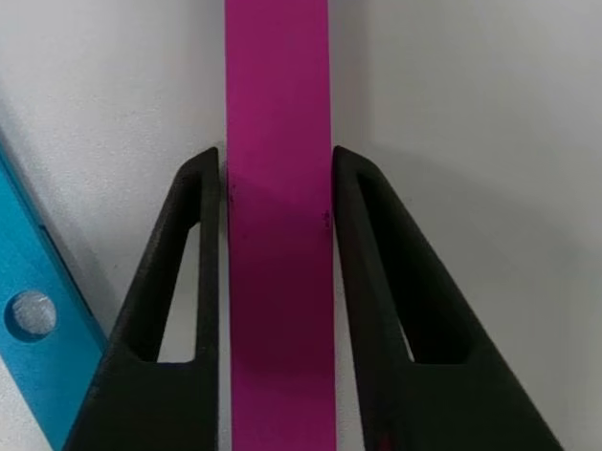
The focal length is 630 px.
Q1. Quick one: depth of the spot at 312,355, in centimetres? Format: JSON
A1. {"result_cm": 11.7}

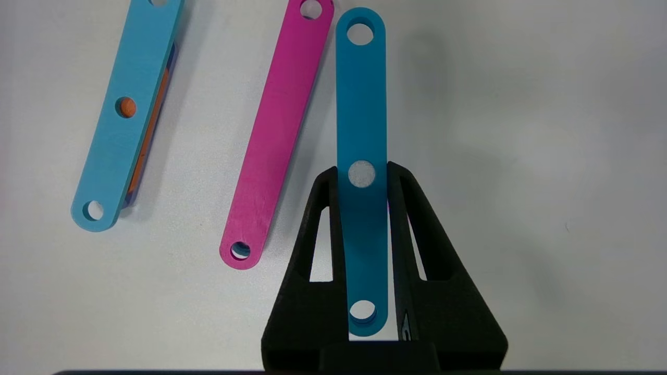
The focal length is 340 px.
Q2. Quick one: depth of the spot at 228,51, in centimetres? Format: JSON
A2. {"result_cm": 15.8}

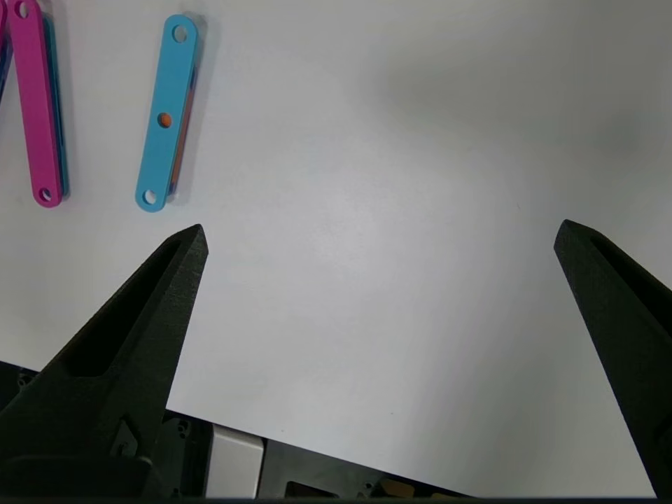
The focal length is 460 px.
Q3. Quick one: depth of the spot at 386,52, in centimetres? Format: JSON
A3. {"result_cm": 25.7}

